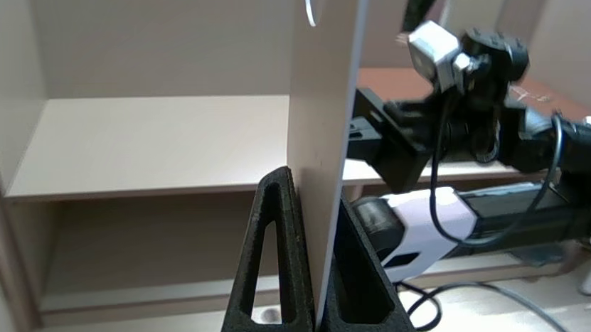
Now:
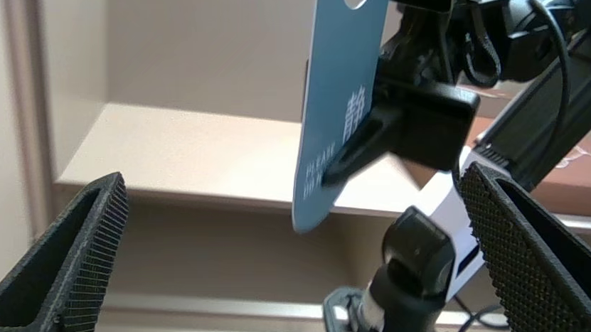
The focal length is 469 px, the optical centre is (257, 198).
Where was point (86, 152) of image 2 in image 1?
[34, 160]
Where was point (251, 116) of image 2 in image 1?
[199, 93]
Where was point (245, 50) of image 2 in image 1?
[183, 27]
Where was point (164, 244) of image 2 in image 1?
[130, 234]
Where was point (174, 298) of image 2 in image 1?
[147, 288]
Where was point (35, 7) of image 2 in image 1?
out of view
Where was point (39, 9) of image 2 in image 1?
out of view
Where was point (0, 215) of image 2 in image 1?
out of view
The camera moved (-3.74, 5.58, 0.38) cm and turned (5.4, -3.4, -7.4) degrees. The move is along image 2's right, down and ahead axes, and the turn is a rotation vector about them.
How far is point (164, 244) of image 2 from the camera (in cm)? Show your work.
Match in image 1: (130, 234)
Lens distortion: small
Corrected for the turn = (130, 234) rotated by (-5.4, 3.4, 7.4) degrees = (152, 263)
Parallax in y = 263 − 244 = 19 px
Pixels from centre = 263 − 198 = 65 px
Depth = (focal length × move down − pixels from centre × move ahead) ÷ parallax = (469 × 5.58 − 65 × 0.38) ÷ 19 = (2617.02 − 24.7) ÷ 19 = 2592.32 ÷ 19 = 136.4 cm
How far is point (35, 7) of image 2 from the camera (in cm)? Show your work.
Match in image 1: out of view, so can't triangulate
Depth ≈ 76.0 cm
